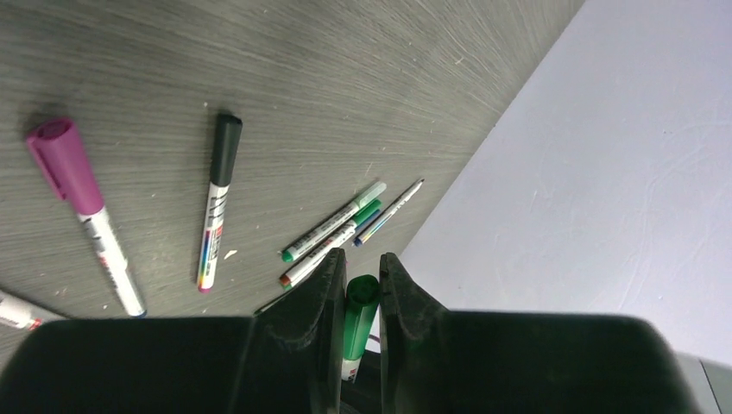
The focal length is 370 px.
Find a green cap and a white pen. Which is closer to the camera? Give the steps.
Green cap: at (362, 291), depth ~ 13.7 cm
White pen: at (313, 237), depth ~ 34.9 cm
Compare the depths: 13.7 < 34.9
Answer: green cap
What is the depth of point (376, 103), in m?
0.292
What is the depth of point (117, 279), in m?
0.189
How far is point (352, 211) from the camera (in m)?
0.376
